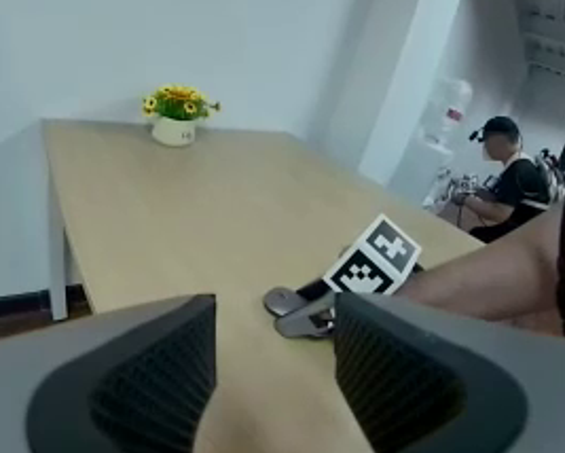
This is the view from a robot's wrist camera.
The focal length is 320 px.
the point at (157, 333) depth (from camera):
3.2 in
nearer of the point at (362, 267) and the point at (301, 66):
the point at (362, 267)
the point at (246, 200) depth estimate:
29.2 in
the point at (229, 45)–the point at (354, 301) distance:
43.9 in
